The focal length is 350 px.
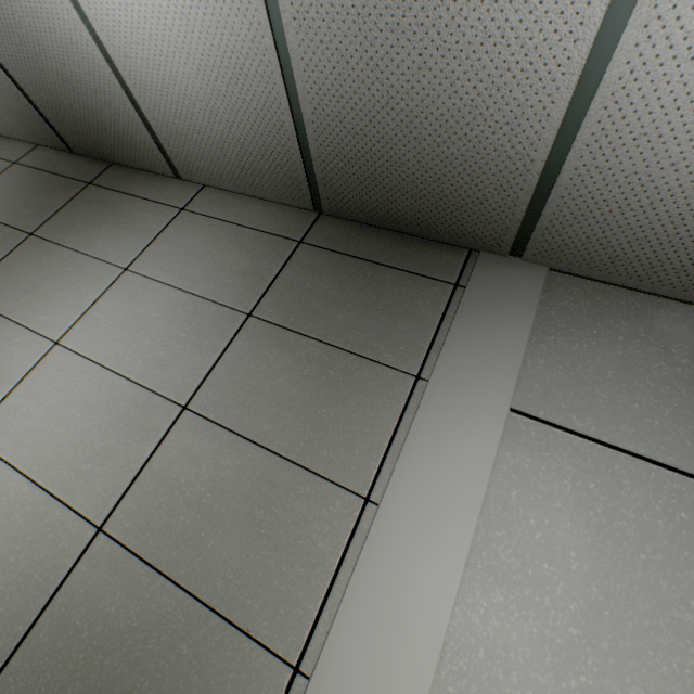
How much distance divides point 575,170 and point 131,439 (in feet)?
6.19

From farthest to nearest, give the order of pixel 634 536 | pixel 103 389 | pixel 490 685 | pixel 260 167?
pixel 260 167 > pixel 103 389 > pixel 634 536 > pixel 490 685

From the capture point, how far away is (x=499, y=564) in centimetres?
105

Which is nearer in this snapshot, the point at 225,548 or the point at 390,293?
the point at 225,548

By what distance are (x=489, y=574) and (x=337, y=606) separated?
1.52 ft

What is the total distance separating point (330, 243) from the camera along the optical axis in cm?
177

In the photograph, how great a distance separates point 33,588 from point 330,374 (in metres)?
1.23

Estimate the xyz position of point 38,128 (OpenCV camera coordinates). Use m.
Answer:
(-2.13, -1.51, 2.40)

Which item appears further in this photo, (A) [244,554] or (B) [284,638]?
(A) [244,554]

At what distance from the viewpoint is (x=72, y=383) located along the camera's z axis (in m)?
1.54

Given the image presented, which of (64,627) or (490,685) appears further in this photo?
(64,627)

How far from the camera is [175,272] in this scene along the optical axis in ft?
5.90

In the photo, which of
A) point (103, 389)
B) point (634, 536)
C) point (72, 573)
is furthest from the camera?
point (103, 389)

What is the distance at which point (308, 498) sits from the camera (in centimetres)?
119

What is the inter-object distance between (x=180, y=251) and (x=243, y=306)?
57cm

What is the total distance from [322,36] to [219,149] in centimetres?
87

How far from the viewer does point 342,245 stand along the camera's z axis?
1752mm

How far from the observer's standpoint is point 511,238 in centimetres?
147

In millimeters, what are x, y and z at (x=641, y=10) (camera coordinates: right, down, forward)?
(689, -787, 812)

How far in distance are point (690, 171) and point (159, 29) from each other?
1948mm

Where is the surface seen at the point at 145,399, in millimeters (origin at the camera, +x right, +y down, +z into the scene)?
(-844, 221, 1456)

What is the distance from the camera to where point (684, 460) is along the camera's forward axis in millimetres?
1122

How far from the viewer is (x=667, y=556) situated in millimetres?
1008
